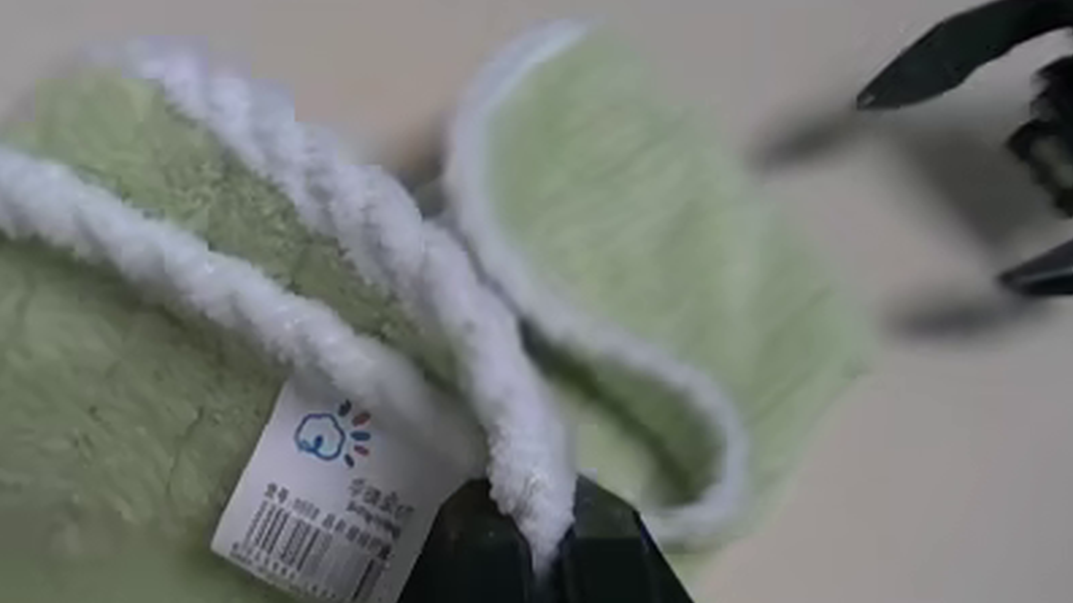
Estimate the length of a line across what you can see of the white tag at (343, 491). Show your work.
Real size ≈ 2.4 cm
Edges: (290, 590), (386, 415)
Apparent size = sqrt((386 - 290)^2 + (590 - 415)^2) = 200 px
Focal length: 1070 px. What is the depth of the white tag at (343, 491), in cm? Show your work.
Depth = focal length * real size / apparent size = 1070 * 2.4 / 200 = 12.8 cm
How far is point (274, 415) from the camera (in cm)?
12.4
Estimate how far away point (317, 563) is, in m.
0.125
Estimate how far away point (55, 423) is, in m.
0.125
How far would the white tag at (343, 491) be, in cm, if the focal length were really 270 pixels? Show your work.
Depth = focal length * real size / apparent size = 270 * 2.4 / 200 = 3.2 cm
